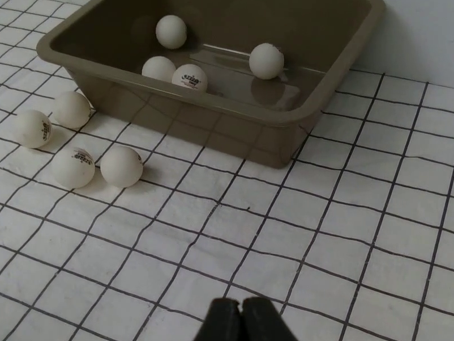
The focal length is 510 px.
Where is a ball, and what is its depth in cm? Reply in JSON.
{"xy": [265, 57], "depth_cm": 59.1}
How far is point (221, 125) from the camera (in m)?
0.492
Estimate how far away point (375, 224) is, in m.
0.457
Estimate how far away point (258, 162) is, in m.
0.522
